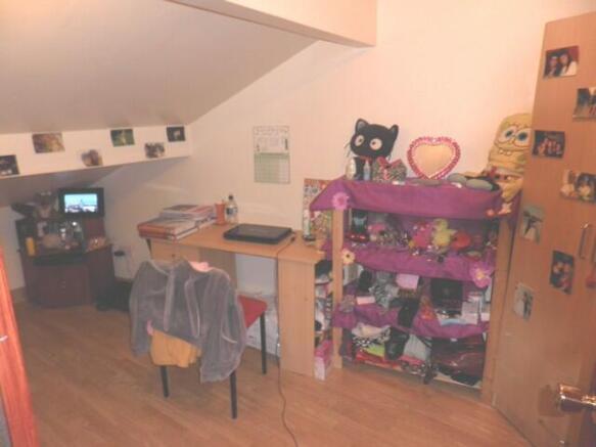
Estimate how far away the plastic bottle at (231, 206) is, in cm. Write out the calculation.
Endpoints: (231, 193), (231, 223)
True span: about 21.7 cm
Span in the image = 223 - 193 = 30 px
Focal length: about 410 px
Distance from the camera = focal length * true span / span in the image = 410 * 21.7 / 30 = 296.6 cm
